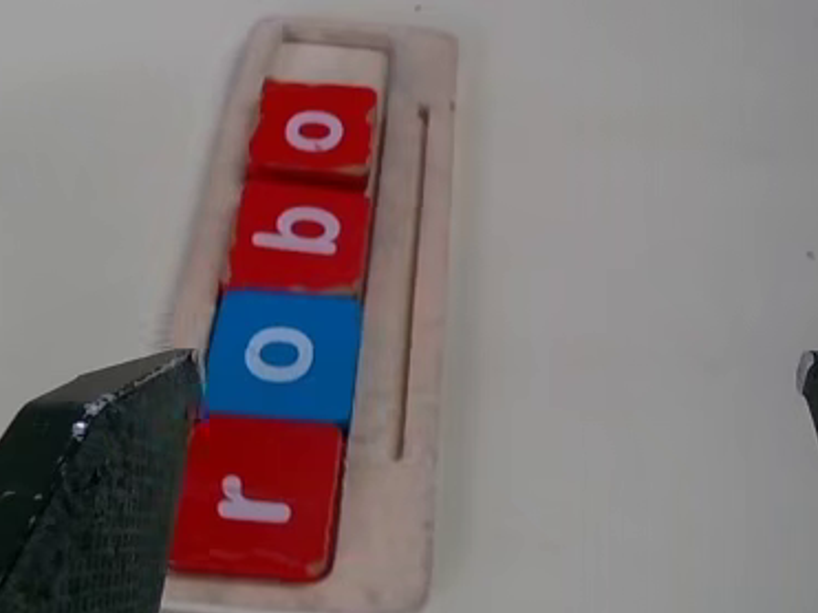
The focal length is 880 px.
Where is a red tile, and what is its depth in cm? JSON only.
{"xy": [256, 517], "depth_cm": 16.3}
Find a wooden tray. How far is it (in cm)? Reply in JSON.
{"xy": [373, 587], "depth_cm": 16.2}
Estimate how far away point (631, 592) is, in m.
0.171
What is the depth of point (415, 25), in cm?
25.7
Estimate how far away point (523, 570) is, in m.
0.171
